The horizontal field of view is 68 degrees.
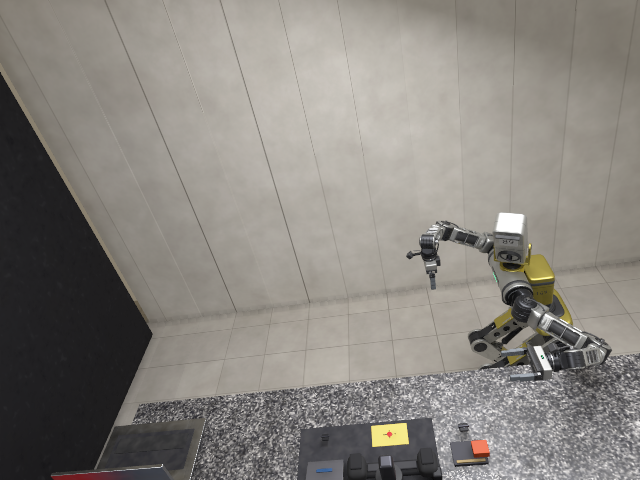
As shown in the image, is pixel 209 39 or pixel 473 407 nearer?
pixel 473 407

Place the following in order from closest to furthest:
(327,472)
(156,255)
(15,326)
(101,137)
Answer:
1. (327,472)
2. (15,326)
3. (101,137)
4. (156,255)

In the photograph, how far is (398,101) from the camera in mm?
2761

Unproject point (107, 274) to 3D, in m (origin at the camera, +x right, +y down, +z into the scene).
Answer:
(-1.485, 0.241, 3.313)

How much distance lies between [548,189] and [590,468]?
190.6 centimetres

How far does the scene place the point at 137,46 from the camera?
8.648 feet

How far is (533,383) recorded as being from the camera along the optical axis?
1903 mm

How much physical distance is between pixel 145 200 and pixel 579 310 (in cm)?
298.0

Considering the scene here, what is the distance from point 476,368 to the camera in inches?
114.68

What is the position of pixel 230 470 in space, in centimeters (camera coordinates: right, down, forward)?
(-35.3, 90.8, 186.8)

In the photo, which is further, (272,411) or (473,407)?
(272,411)

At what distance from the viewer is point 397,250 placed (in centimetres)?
338.5

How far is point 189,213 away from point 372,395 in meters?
1.883

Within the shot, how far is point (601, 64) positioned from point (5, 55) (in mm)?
3331

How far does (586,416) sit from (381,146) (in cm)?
180.6

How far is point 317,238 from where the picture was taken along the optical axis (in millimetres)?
3350

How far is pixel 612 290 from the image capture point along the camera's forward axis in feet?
10.464

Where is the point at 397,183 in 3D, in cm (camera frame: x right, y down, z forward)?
(50.2, -36.6, 307.3)

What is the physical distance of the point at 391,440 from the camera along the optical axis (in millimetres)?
1823

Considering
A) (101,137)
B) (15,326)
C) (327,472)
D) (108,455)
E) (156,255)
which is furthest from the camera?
(156,255)

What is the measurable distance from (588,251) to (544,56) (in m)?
1.468

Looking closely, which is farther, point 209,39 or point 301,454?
point 209,39

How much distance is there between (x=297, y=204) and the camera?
3.193m
